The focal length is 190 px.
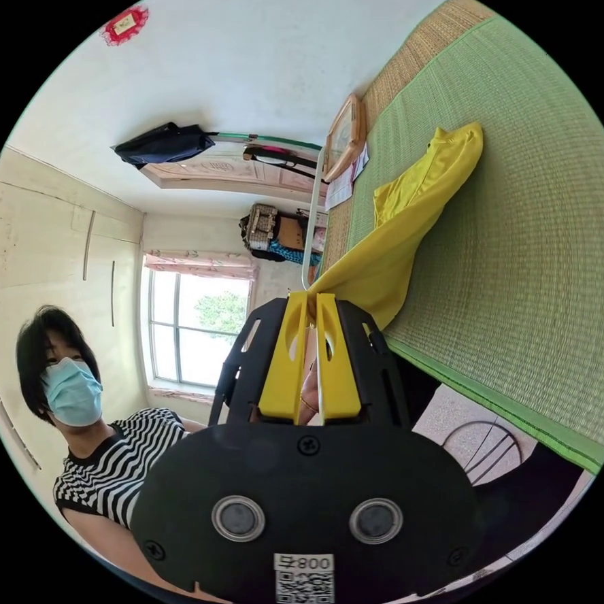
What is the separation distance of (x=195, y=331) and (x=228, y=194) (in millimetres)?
2583

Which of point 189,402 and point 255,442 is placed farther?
point 189,402

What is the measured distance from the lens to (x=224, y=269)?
312.9cm

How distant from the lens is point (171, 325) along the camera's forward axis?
3316 millimetres

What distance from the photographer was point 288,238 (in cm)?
259.7

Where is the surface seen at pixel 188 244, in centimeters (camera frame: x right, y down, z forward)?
(-200.4, -99.3, 293.9)

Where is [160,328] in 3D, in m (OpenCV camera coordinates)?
(-2.902, 0.552, 3.291)

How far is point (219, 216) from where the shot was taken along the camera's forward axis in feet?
9.64

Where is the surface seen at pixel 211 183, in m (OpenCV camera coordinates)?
(-1.127, -1.433, 1.940)

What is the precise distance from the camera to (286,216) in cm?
260.3

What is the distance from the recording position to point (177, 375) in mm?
3458

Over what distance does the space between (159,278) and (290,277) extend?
101.06 inches

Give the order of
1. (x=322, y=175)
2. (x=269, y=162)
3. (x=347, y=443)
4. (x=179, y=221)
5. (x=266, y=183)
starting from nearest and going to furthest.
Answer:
(x=347, y=443) → (x=322, y=175) → (x=269, y=162) → (x=266, y=183) → (x=179, y=221)

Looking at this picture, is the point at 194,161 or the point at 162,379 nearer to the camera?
the point at 194,161

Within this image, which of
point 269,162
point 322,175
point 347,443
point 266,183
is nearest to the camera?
point 347,443

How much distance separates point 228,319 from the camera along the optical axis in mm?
3479

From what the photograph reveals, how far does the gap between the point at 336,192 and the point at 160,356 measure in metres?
4.41

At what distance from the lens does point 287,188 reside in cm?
203.3

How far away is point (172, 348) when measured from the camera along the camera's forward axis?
11.141 feet

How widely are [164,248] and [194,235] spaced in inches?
25.11

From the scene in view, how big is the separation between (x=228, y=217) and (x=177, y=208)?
897 millimetres

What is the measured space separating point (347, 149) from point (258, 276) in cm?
282.4

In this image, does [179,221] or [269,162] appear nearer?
[269,162]
